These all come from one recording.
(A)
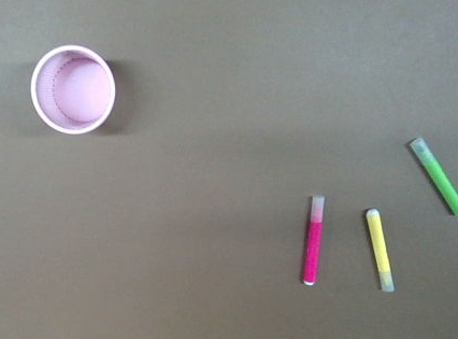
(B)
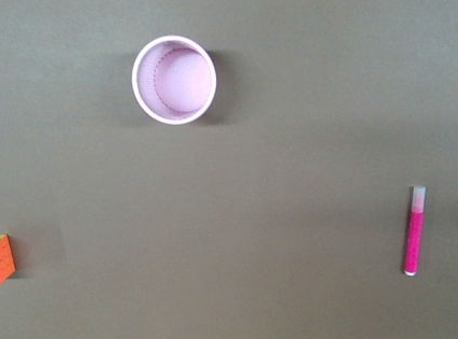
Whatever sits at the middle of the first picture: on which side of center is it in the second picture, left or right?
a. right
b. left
a
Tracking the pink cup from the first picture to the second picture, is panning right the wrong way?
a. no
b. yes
a
